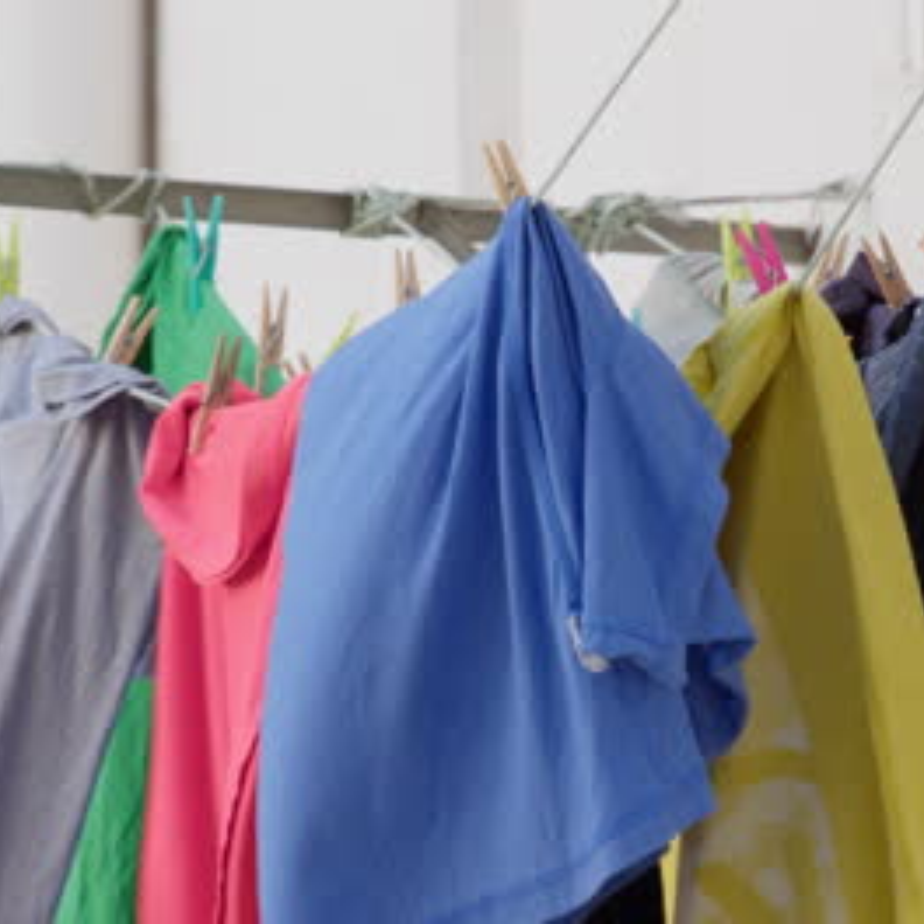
**between the clothespin seen at (x=215, y=386) and the blue clothespin seen at (x=201, y=250) which is further from camera
Format: JSON**
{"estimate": "blue clothespin"}

**Please, the length of the blue clothespin seen at (x=201, y=250)? Use m. Format: JSON**
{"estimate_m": 0.07}

**How long is the clothespin seen at (x=215, y=386) from one end to the other? Use m. Format: JSON**
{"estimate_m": 0.07}

